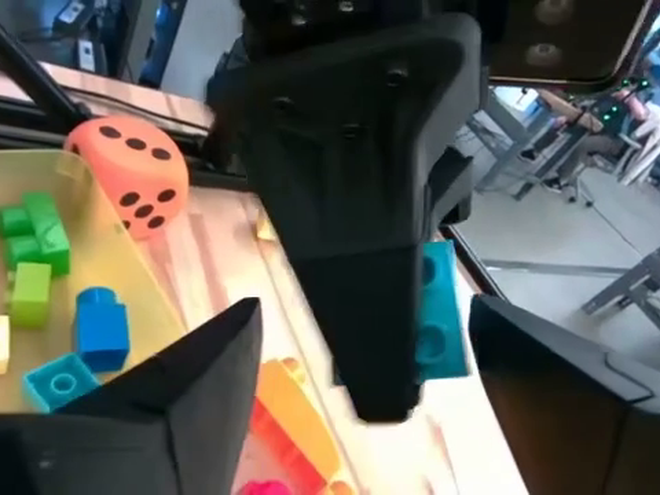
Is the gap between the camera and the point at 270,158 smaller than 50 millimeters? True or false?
false
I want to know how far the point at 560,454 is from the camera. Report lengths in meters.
Maybe 0.072 meters.
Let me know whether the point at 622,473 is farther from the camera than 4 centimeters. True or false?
true
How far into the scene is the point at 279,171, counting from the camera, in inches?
Its depth is about 3.9 inches.
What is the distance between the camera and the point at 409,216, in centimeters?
Around 9.3 centimeters.
